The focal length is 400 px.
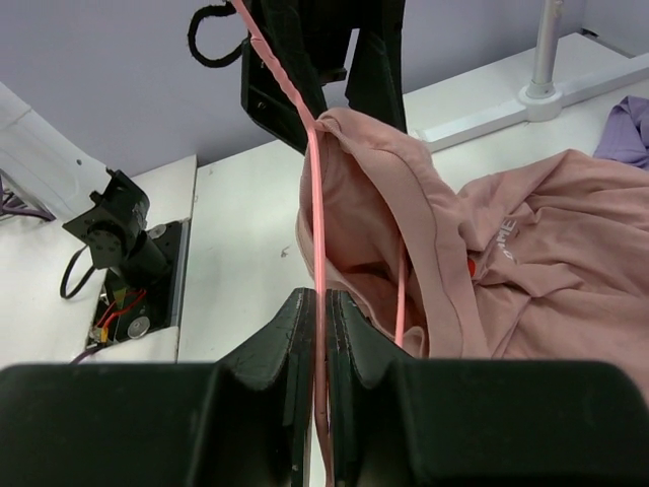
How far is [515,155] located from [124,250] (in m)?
0.496

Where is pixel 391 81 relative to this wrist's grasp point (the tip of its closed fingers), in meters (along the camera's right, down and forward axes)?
(0.047, -0.126, 0.113)

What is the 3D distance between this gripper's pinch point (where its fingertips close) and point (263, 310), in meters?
0.318

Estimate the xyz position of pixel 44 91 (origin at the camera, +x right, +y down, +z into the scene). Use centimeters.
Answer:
(-43.6, -23.6, 62.2)

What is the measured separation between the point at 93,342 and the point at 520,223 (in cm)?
51.5

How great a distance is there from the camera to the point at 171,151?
731mm

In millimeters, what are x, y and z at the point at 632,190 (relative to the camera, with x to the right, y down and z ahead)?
(292, -48, 370)

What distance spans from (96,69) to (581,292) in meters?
0.706

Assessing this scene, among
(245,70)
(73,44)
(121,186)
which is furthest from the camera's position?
(73,44)

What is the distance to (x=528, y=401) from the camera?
3.1cm

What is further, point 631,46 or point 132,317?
point 631,46

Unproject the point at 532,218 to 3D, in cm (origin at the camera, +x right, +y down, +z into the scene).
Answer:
(21.7, -2.4, 40.6)

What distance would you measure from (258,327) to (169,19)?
472 mm

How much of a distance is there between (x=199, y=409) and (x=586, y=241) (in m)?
0.426

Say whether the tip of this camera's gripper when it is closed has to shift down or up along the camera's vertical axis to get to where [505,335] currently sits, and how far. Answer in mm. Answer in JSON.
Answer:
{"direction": "down", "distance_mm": 56}

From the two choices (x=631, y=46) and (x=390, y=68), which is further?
(x=631, y=46)

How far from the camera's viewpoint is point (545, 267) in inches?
14.42

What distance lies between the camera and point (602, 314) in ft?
1.089

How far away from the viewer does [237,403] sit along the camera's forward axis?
4.3 centimetres

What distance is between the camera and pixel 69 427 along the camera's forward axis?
0.030 m

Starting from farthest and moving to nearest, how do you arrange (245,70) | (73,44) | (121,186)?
(73,44) > (121,186) > (245,70)

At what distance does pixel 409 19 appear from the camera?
25.44 inches

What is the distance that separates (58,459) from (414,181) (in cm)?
21.4

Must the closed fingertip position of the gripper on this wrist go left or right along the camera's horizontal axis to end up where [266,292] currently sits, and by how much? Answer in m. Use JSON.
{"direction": "left", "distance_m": 0.065}

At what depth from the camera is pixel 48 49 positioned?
583 millimetres

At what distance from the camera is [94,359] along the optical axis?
1.551ft

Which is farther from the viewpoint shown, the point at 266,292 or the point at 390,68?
the point at 266,292
